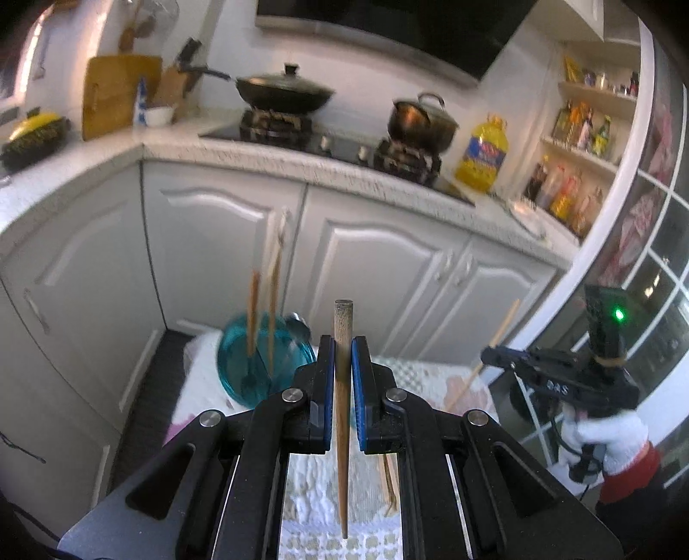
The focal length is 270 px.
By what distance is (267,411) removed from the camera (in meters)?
0.071

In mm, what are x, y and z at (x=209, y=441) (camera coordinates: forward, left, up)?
(57, 36, -44)

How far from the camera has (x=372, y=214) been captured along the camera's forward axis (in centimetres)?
61.8

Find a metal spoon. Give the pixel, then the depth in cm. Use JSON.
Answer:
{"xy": [297, 325], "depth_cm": 31.7}

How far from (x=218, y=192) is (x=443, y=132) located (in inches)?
25.94

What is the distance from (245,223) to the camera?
621mm

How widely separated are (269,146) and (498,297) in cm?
84.5

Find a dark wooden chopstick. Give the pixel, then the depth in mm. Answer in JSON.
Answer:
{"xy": [342, 414], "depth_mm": 122}

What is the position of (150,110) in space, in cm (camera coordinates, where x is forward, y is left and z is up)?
(56.3, 62.8, 56.2)

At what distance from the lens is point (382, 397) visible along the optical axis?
80mm

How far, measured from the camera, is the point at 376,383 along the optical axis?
87mm

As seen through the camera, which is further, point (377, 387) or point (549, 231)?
point (549, 231)

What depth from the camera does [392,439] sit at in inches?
2.62

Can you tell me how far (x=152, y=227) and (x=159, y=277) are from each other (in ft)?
0.625

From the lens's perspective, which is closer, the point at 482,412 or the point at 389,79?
the point at 482,412

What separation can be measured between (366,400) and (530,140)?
1440 mm

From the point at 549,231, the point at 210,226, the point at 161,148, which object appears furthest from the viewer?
the point at 549,231

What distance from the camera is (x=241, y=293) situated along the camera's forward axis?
76.6 cm

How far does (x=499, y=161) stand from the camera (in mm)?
878
